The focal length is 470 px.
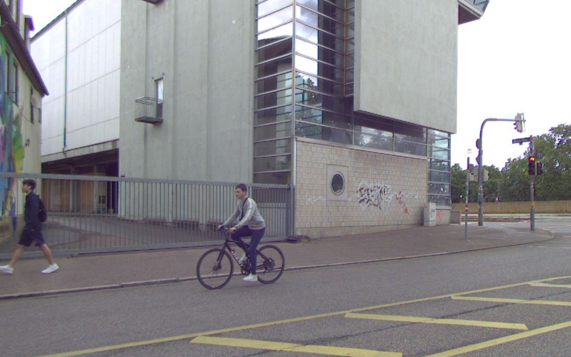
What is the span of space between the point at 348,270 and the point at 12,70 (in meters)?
15.2

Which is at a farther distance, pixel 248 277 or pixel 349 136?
pixel 349 136

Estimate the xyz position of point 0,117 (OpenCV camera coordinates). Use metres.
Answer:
(-9.15, -1.87, 15.52)

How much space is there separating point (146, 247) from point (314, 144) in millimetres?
7802

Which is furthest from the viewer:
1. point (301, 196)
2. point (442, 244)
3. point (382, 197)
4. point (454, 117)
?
point (454, 117)

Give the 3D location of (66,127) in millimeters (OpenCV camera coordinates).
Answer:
(-17494, -3923, 38432)

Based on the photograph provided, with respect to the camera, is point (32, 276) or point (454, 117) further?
point (454, 117)

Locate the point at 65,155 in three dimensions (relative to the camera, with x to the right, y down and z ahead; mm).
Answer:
(-18737, -1833, 40911)

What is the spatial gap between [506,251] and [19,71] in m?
18.9

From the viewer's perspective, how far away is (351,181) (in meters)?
20.0

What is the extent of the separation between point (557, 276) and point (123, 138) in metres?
23.9

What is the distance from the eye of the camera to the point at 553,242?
15024mm

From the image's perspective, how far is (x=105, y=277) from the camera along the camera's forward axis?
359 inches

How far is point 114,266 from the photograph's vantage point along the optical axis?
1023 centimetres

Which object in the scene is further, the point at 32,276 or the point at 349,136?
the point at 349,136

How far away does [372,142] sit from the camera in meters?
21.0

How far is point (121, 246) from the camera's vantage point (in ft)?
42.2

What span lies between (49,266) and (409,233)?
41.9 feet

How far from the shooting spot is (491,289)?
7277 millimetres

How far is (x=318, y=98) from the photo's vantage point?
2018 centimetres

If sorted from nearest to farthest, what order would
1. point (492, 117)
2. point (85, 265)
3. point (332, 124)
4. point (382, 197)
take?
point (85, 265)
point (332, 124)
point (382, 197)
point (492, 117)

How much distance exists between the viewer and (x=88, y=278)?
29.4ft

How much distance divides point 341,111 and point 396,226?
17.9 feet
